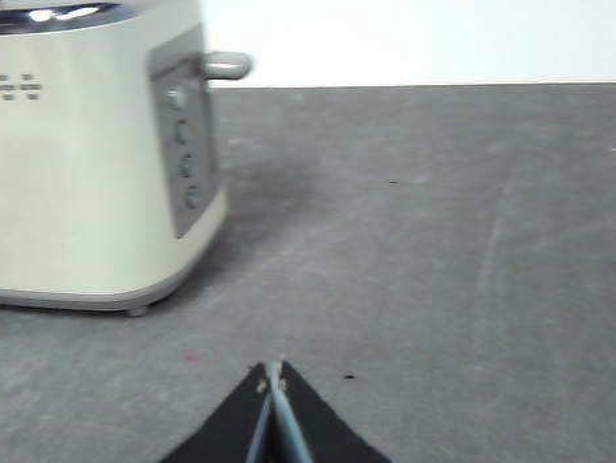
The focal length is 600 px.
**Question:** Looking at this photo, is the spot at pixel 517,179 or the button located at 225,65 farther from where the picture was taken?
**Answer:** spot at pixel 517,179

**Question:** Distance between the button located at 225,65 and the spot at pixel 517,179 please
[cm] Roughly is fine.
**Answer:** 27

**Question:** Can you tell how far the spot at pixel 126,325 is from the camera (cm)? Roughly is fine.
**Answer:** 36

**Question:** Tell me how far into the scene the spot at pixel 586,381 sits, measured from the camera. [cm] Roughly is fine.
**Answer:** 30

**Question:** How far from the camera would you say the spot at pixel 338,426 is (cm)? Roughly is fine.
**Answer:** 10

